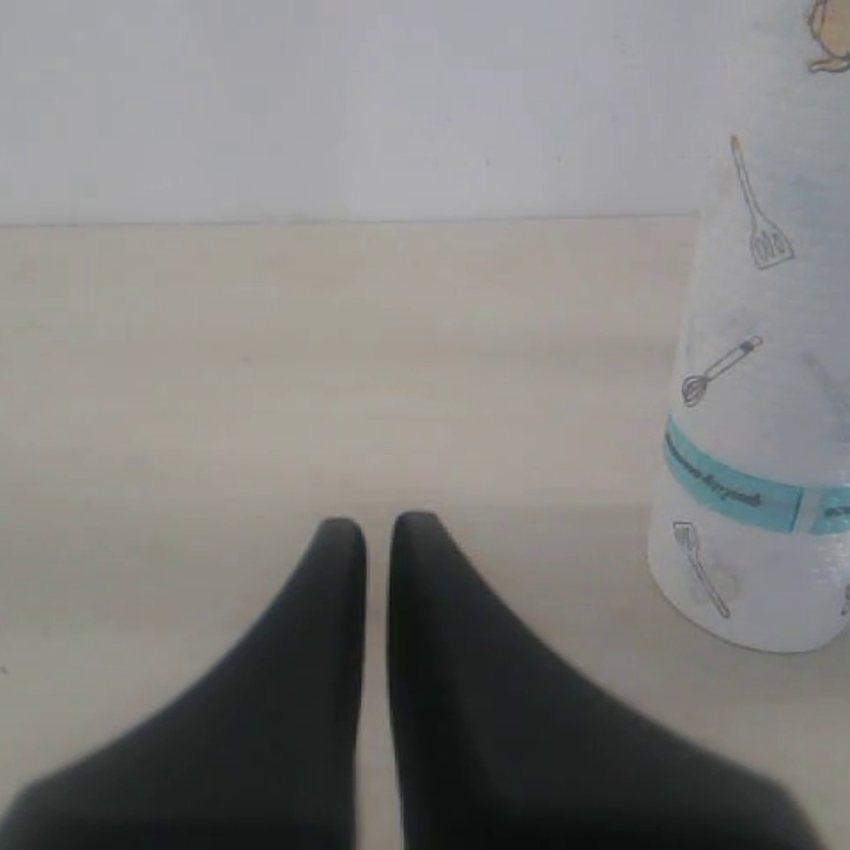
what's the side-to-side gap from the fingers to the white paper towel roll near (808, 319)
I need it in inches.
right 5.0
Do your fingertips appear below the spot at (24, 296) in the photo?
yes
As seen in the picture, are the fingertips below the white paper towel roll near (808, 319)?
yes
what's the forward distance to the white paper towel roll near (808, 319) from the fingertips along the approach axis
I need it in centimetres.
15.2
